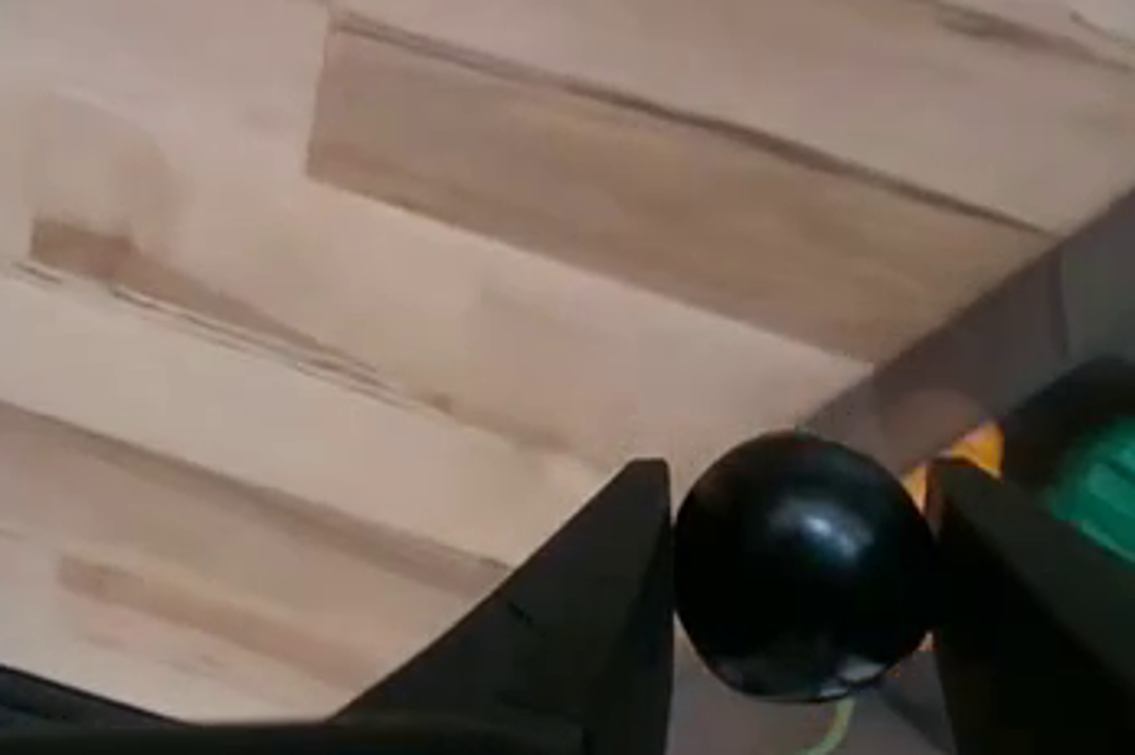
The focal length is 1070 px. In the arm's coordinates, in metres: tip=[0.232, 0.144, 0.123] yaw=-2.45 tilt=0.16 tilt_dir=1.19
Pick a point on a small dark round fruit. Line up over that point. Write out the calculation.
Small dark round fruit: pixel (796, 567)
Spot straight below the gripper: (814, 504)
Gap right in the image ≈ -0.001 m
Gap up in the image ≈ 0.005 m (measured parallel to the ground, though from here the point appears below the landing spot)
Image right, in the arm's axes = (cos(yaw), sin(yaw)) = (cos(-2.45), sin(-2.45)) = (-0.770, -0.638)
Image up, in the arm's axes = (-sin(yaw), cos(yaw)) = (0.638, -0.770)
Move = gap right × image right + gap up × image up = -0.001 × (-0.770, -0.638) + 0.005 × (0.638, -0.770) = (0.004, -0.003) m
Target = tip + move = (0.232, 0.144) + (0.004, -0.003) = (0.236, 0.141) m
Length of the move = √(0.004² + (-0.003)²) = 0.005 m
Lined up before the move (within 0.02 m)? 0.005 < 0.02, so yes
